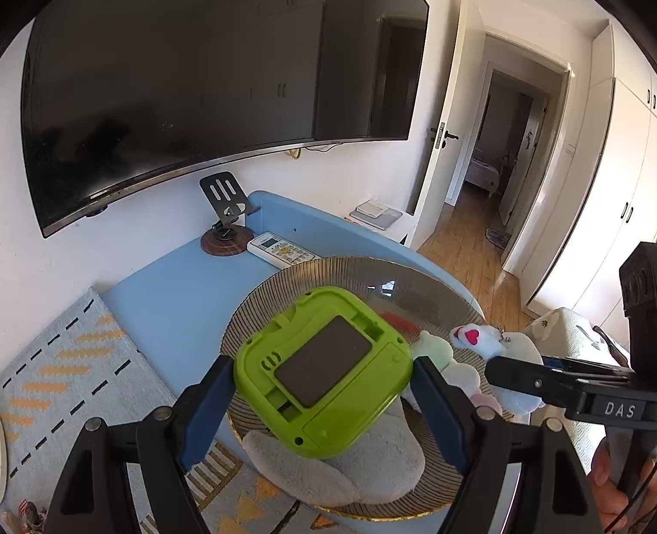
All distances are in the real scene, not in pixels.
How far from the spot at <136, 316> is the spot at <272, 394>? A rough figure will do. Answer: 29 cm
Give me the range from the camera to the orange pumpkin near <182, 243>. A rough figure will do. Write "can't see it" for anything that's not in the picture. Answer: can't see it
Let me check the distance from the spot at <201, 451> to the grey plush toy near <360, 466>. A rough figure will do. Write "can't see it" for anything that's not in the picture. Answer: 12 cm
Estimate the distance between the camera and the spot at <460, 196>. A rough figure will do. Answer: 347 cm
